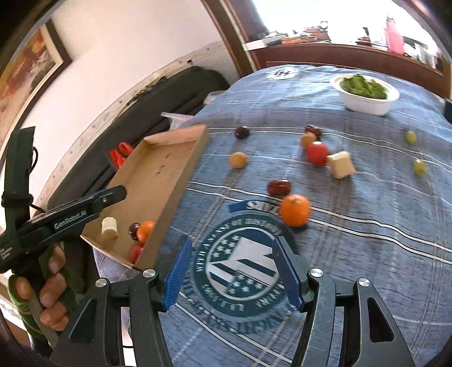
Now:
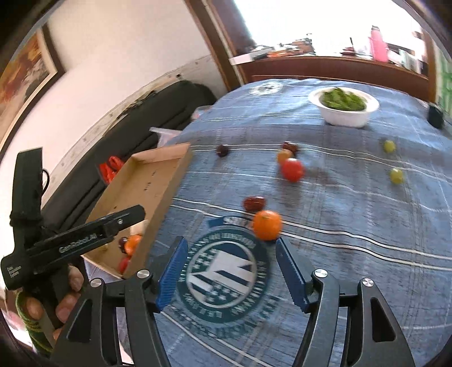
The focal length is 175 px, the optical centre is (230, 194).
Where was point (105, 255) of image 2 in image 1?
[115, 243]
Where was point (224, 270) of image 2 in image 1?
[247, 259]
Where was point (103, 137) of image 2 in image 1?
[112, 124]
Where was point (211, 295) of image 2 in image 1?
[233, 287]
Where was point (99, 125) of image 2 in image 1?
[109, 112]
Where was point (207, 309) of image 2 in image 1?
[228, 302]
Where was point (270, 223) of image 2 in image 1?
[298, 208]
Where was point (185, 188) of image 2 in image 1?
[202, 171]
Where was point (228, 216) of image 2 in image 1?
[251, 200]
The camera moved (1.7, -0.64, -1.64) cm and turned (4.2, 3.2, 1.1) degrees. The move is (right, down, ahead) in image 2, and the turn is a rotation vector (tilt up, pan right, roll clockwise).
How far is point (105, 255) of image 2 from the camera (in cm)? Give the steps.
Match in image 1: (115, 243)
Lens distortion: too large to triangulate
Estimated depth ≈ 25.7 cm
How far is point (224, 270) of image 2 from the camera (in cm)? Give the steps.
Match in image 1: (247, 259)
Lens distortion: too large to triangulate
Estimated depth ≈ 18.8 cm
